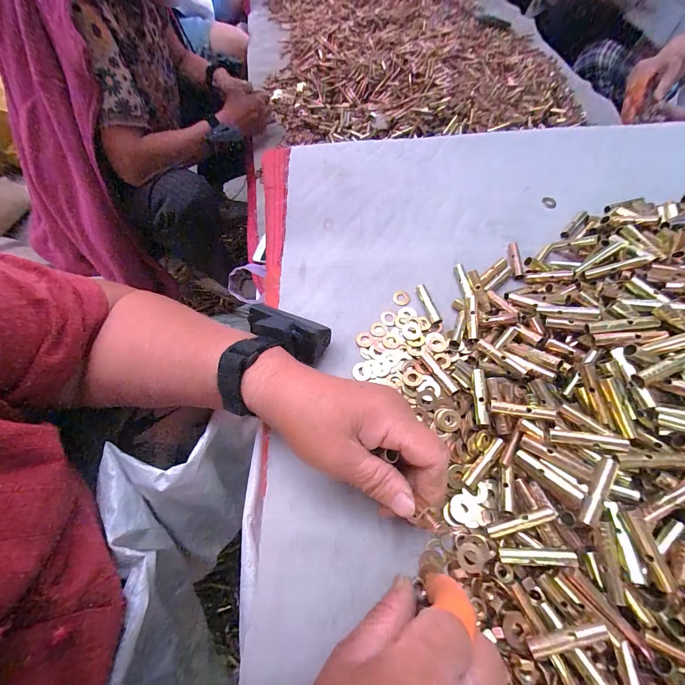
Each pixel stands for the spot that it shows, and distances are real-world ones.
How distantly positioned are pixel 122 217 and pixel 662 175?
92.0 centimetres

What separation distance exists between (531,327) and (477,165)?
0.233 metres

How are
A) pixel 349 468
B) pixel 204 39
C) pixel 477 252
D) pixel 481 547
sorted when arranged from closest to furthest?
pixel 349 468
pixel 481 547
pixel 477 252
pixel 204 39

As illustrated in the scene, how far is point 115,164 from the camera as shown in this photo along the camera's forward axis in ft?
1.979

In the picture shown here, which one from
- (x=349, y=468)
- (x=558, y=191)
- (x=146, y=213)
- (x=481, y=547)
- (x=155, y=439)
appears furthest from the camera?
(x=146, y=213)

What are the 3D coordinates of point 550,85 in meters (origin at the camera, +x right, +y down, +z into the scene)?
(0.509, -0.629, 0.796)

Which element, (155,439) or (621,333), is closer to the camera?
(621,333)

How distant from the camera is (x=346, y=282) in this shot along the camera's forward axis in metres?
0.324

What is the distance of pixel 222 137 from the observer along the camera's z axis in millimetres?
651

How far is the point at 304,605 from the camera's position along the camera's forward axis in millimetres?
219

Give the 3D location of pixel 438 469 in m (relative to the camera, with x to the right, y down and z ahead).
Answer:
(0.057, 0.075, 0.192)

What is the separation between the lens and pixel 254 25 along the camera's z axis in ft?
3.526

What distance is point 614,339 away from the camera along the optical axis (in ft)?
0.773

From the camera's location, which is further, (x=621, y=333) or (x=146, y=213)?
(x=146, y=213)

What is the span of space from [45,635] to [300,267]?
31.8 cm

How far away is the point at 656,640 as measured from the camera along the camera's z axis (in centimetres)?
18.1

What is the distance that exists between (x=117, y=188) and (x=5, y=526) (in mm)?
658

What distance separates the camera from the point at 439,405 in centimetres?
26.0

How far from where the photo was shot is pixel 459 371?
0.273 meters

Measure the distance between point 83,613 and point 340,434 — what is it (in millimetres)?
213

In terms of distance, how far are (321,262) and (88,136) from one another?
57.7 cm

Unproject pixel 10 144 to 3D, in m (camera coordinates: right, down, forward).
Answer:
(-1.335, -0.798, 1.311)
